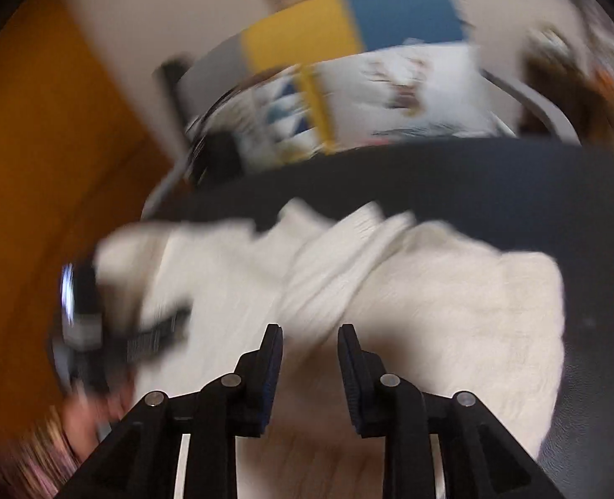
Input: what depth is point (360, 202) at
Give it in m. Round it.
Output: 0.32 m
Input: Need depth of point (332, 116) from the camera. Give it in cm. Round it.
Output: 76 cm
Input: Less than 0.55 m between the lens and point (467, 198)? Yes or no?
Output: yes
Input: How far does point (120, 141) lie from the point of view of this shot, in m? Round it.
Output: 1.04 m
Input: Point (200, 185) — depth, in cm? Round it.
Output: 94 cm
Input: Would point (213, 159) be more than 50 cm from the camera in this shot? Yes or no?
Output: yes
